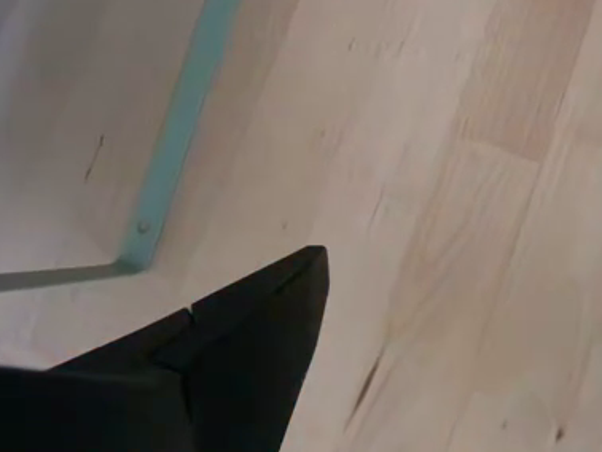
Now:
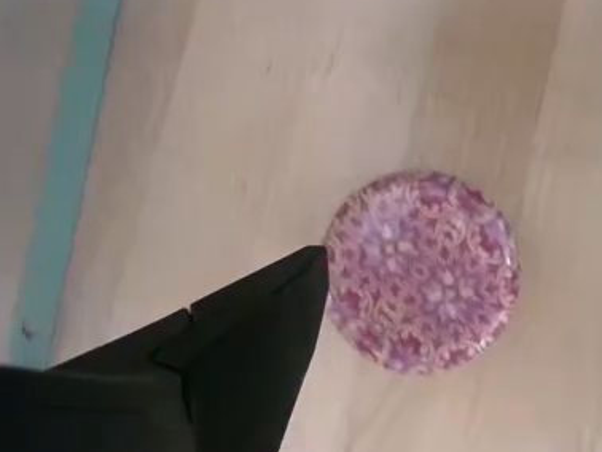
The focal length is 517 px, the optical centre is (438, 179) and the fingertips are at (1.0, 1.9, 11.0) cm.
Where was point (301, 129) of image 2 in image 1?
[371, 96]
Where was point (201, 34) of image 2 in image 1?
[302, 14]
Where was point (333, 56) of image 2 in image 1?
[403, 42]
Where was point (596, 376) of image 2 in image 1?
[587, 320]
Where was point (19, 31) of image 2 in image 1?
out of view
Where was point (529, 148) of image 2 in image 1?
[553, 123]
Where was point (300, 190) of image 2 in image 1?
[366, 143]
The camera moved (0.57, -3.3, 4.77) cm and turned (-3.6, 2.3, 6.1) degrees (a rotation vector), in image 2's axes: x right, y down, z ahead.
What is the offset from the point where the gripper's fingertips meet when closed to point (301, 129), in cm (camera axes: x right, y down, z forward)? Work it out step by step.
In image 1: (371, 96)
Lens distortion: small
Corrected for the turn = (371, 96) rotated by (3.6, -2.3, -6.1) degrees = (339, 71)
Disparity in y = 71 - 129 = -58 px
Pixels from centre = 71 - 179 = -108 px
Depth = (focal length * move down - pixels from centre * move ahead) / disparity = (517 * (-3.3) - (-108) * 4.77) / (-58) = (-1706.1 - (-515.16)) / (-58) = -1190.94 / (-58) = 20.5 cm
Right of the camera = (x - centre x) * depth / focal length = (301 - 438) * 20.5 / 517 = -5.4 cm
Down from the camera = (y - centre y) * depth / focal length = (129 - 179) * 20.5 / 517 = -2.0 cm
From the fingertips = (right, down, depth) - fingertips = (-5.4, -2.0, 20.5) - (1.0, 1.9, 11.0) = (-6.4, -3.9, 9.5) cm
Is that point where the fingertips would close? no
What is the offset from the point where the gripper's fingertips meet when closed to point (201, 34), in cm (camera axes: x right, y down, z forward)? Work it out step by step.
In image 1: (302, 14)
Lens distortion: small
Corrected for the turn = (302, 14) rotated by (3.6, -2.3, -6.1) degrees = (257, -8)
Disparity in x = 257 - 201 = 56 px
Pixels from centre = 257 - 438 = -181 px
Depth = (focal length * move right - pixels from centre * move ahead) / disparity = (517 * 0.57 - (-181) * 4.77) / 56 = (294.69 - (-863.37)) / 56 = 1158.06 / 56 = 20.7 cm
Right of the camera = (x - centre x) * depth / focal length = (201 - 438) * 20.7 / 517 = -9.5 cm
Down from the camera = (y - centre y) * depth / focal length = (34 - 179) * 20.7 / 517 = -5.8 cm
From the fingertips = (right, down, depth) - fingertips = (-9.5, -5.8, 20.7) - (1.0, 1.9, 11.0) = (-10.5, -7.7, 9.7) cm
Is that point where the fingertips would close? no
